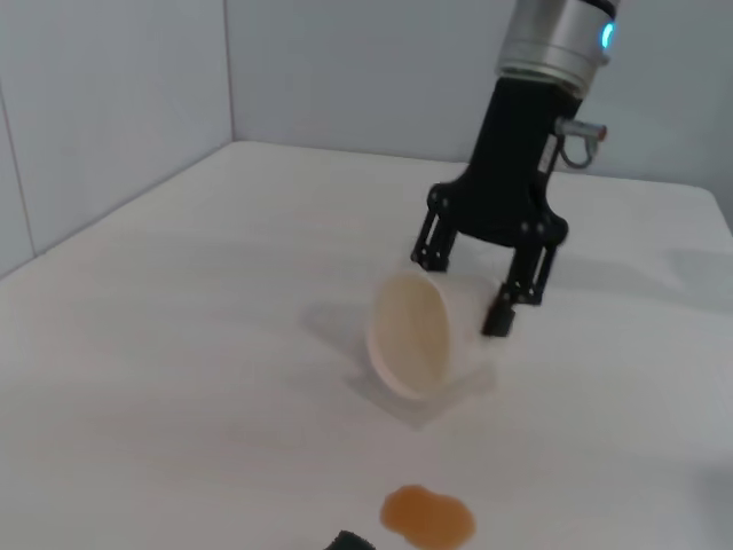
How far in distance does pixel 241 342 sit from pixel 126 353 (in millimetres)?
76

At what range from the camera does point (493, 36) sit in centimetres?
79.4

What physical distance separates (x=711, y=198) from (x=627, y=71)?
0.171 meters

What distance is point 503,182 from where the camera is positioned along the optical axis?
40.1 cm

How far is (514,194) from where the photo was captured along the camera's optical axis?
1.309 ft

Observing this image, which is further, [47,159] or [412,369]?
[47,159]

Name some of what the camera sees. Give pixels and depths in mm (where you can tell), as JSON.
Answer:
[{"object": "rag", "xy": [349, 541]}, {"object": "pale translucent cup", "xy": [415, 332], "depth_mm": 430}]

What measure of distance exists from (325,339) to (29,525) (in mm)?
221

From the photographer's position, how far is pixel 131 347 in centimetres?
47.9

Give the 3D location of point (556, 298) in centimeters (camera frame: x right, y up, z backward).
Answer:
(15.9, -1.7, -56.4)

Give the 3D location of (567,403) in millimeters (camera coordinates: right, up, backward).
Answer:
(131, -79, -439)

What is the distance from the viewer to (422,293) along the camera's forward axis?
1.376ft

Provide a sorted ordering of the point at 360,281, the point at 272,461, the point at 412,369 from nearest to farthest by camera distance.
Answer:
the point at 272,461
the point at 412,369
the point at 360,281

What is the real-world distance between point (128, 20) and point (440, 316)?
459 millimetres

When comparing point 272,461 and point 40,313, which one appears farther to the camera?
point 40,313

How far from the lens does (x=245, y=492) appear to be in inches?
14.30

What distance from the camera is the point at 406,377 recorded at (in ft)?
1.423

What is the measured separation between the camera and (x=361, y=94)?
0.861 metres
